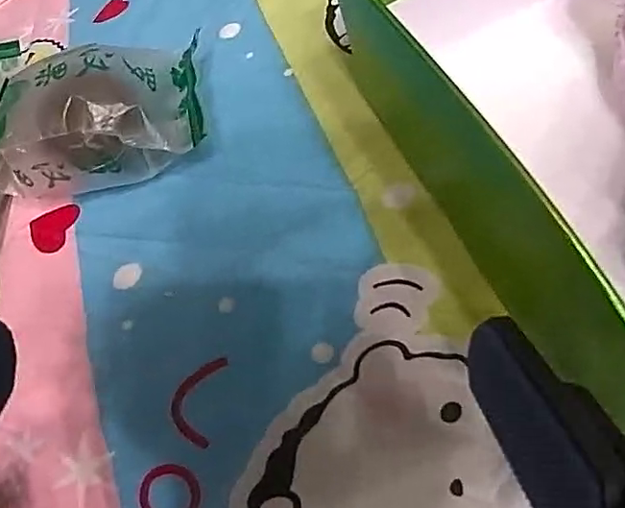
Prompt: The striped cartoon-print bedsheet at 148,302 or the green cardboard box at 483,146: which one is nearer the camera?
Response: the green cardboard box

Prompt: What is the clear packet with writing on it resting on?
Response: It is resting on the cartoon-print cloth.

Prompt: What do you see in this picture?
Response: A clear plastic packet with green writing and a green-sided box with a white interior sit on a colourful cartoon-print cloth, with my dark gripper jaws at the edges.

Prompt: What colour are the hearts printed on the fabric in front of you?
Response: Red

